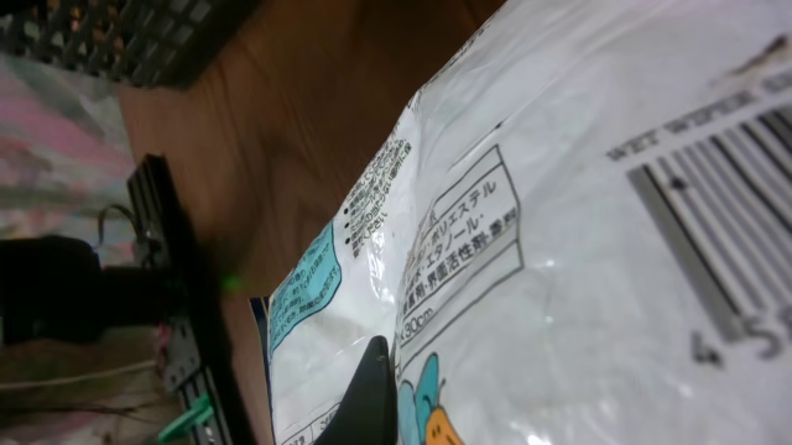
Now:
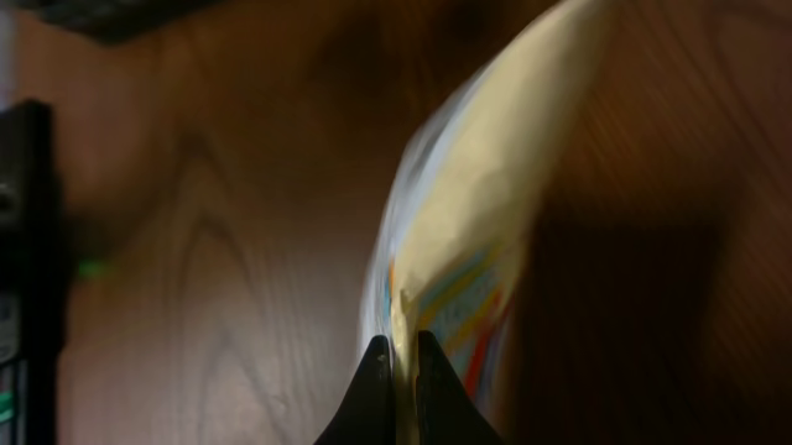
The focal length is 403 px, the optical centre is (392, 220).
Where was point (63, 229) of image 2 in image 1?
[201, 254]
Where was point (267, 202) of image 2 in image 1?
[353, 175]
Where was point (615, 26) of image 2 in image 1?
out of view
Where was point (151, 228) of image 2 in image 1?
[264, 232]
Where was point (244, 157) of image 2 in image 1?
[321, 141]
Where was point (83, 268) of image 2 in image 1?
[225, 284]
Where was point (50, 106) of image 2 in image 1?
[163, 156]
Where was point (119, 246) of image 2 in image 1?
[245, 256]
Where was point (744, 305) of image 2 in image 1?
out of view
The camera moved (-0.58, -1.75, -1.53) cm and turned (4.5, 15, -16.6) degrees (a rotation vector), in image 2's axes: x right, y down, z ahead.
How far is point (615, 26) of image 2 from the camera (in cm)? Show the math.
Same point in image 1: out of view, so can't triangulate
Depth ≈ 33.2 cm
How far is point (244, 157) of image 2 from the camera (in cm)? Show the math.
Same point in image 1: (321, 141)
Lens distortion: small
Corrected for the turn = (321, 141) rotated by (-4.5, -15, 16.6) degrees = (231, 135)
Parallax in y = 135 - 157 = -22 px
Pixels from centre = 135 - 220 = -85 px
Depth = (focal length · move down - pixels from centre · move ahead) / parallax = (403 · (-1.75) - (-85) · (-1.53)) / (-22) = (-705.25 - 130.05) / (-22) = -835.3 / (-22) = 38.0 cm
